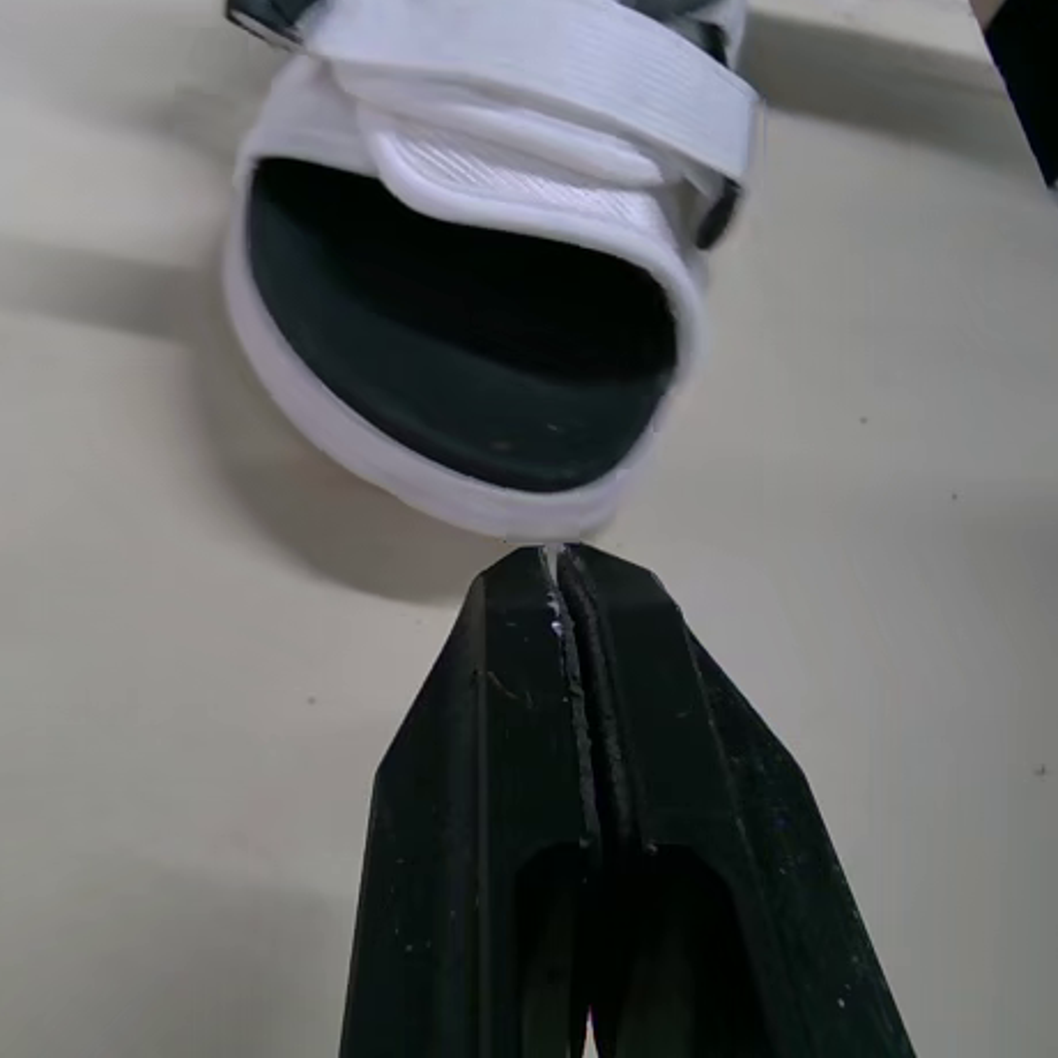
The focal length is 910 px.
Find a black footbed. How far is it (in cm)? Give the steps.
Position in the image: (507, 355)
Edge pixels: (254, 274), (657, 404)
Size in pixels = √((657 − 254)² + (404 − 274)²) = 423 px
Actual size ≈ 8.0 cm
Depth = focal length × actual size / size in pixels = 910 × 8.0 / 423 = 17.2 cm
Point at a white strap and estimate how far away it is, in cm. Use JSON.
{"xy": [539, 44], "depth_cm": 16.0}
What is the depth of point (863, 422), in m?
0.213
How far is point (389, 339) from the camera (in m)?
0.170
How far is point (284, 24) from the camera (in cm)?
16.7
